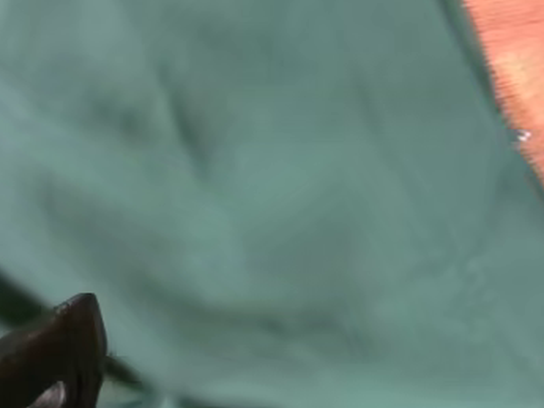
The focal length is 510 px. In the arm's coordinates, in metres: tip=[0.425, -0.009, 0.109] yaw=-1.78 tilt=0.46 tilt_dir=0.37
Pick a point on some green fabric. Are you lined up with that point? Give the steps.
Green fabric: at (171, 118)
Spot straight below the gripper: (416, 207)
Error right in the image ~ -0.116 m
Error up in the image ~ 0.036 m
Image right, in the arm's axes = (cos(yaw), sin(yaw)) = (cos(-1.78), sin(-1.78)) = (-0.208, -0.978)
Image up, in the arm's axes = (-sin(yaw), cos(yaw)) = (0.978, -0.208)
Move = error right * image right + error up * image up = -0.116 * (-0.208, -0.978) + 0.036 * (0.978, -0.208) = (0.059, 0.106) m
Goal = tip + move = (0.425, -0.009) + (0.059, 0.106) = (0.484, 0.097) m
Distance to move = sqrt(0.059**2 + 0.106**2) = 0.121 m
Lined up (within 0.02 m)? 0.121 >= 0.02, so no
